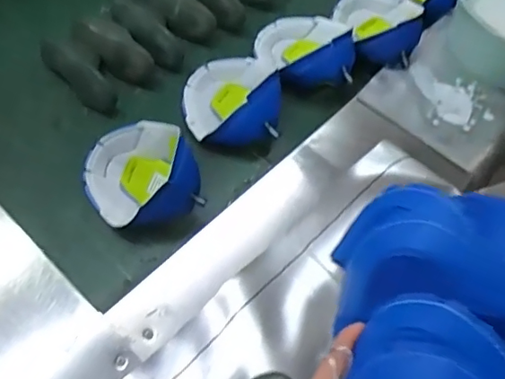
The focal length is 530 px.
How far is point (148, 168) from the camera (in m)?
0.779
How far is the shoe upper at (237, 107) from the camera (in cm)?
93.0
